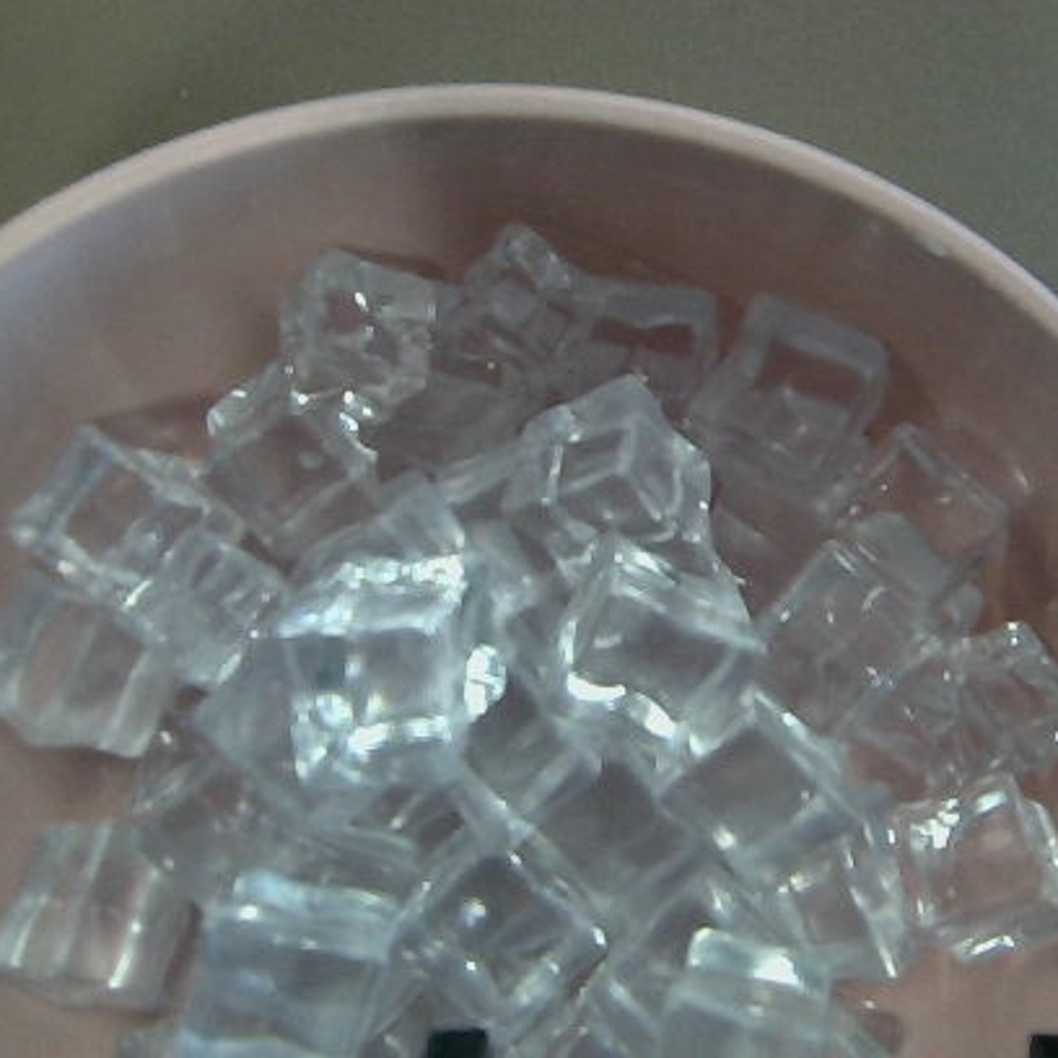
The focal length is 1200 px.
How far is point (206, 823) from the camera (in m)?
0.185
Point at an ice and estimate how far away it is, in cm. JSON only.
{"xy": [89, 934], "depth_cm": 18.8}
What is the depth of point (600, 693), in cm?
17.1
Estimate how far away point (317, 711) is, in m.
0.149
